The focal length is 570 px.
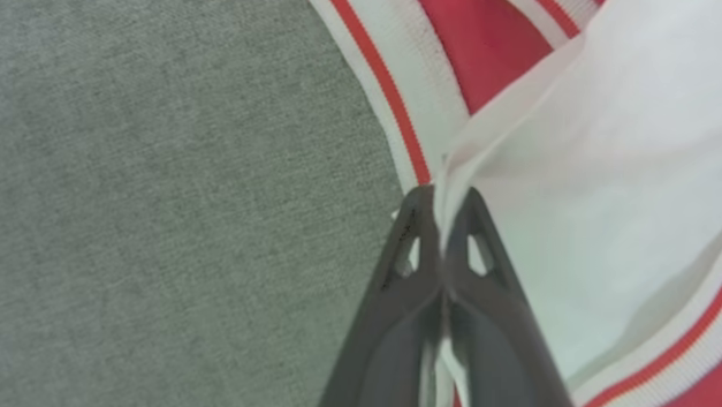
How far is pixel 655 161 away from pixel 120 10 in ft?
0.479

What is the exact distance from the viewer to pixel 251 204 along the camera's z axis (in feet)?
0.529

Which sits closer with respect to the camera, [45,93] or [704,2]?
[704,2]

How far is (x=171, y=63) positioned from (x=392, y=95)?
0.061 meters

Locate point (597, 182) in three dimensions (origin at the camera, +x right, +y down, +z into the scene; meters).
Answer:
(0.055, -0.004, 0.128)

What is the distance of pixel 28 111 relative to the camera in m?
0.169

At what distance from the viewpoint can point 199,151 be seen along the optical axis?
161mm

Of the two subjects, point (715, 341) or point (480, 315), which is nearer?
point (480, 315)

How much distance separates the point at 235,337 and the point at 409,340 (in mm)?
107

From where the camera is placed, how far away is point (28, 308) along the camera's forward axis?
179 mm

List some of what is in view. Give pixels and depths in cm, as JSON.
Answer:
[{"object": "striped neckline", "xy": [364, 19], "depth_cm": 14.3}]

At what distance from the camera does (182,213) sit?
0.543 ft

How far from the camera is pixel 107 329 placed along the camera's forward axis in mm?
176

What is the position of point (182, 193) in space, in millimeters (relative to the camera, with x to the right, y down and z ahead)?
(-48, -4, 164)

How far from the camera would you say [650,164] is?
0.126 m

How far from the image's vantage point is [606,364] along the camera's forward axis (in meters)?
0.139

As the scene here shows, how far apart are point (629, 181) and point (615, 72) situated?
0.027 metres

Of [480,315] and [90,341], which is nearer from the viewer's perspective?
[480,315]
